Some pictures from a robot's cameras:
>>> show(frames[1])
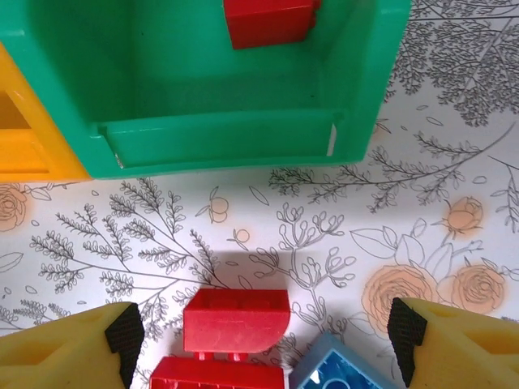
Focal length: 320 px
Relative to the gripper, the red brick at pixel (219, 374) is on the left.
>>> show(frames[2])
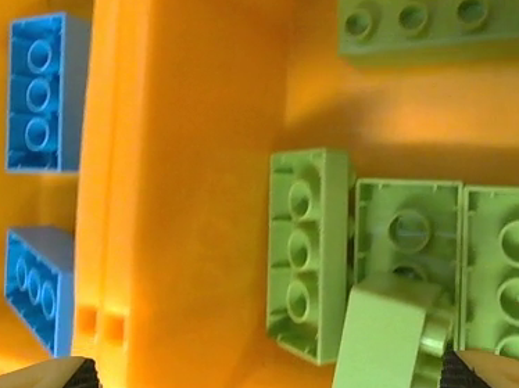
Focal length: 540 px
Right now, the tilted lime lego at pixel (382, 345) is 50 mm from the gripper tips.
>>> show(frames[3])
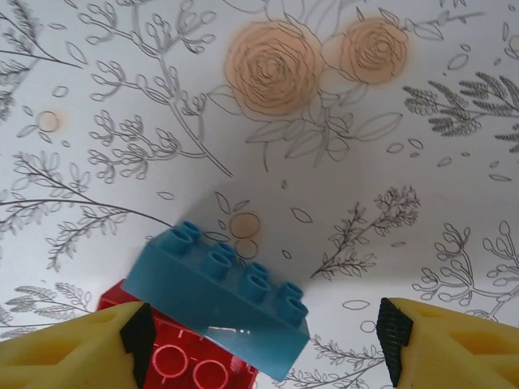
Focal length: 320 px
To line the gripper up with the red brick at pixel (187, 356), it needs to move 29 mm left.
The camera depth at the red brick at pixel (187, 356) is 117 mm.
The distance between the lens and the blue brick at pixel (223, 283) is 108 mm.
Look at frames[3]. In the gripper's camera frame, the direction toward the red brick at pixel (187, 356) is down.
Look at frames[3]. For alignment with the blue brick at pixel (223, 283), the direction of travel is left.
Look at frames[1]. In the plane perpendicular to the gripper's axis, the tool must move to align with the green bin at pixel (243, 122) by 8 mm left and 44 mm up.
